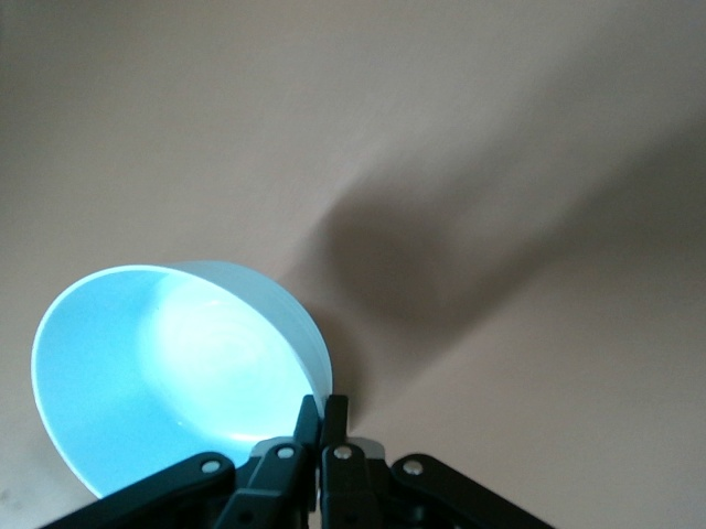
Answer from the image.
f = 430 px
Distance (pixel <131, 331>, the blue bowl at <156, 376>):
1.0 inches
the blue bowl at <156, 376> z distance from camera:
7.9 inches
pixel <288, 137> z-depth:
10.9 inches
farther object (pixel <131, 331> | pixel <504, 463>):
pixel <504, 463>
distance camera to pixel <233, 257>:
12.3 inches
